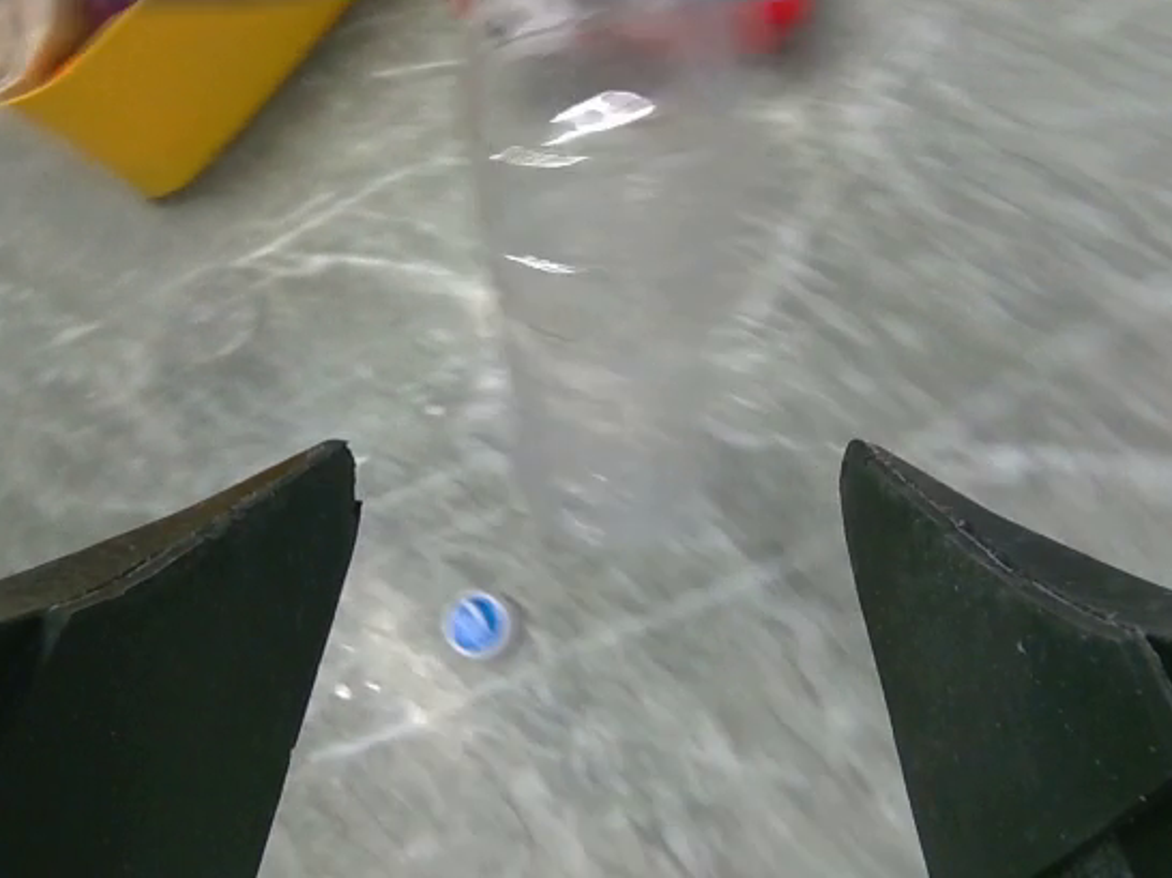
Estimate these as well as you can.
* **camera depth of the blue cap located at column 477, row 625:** 38.5 cm
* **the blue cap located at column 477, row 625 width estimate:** 3.1 cm
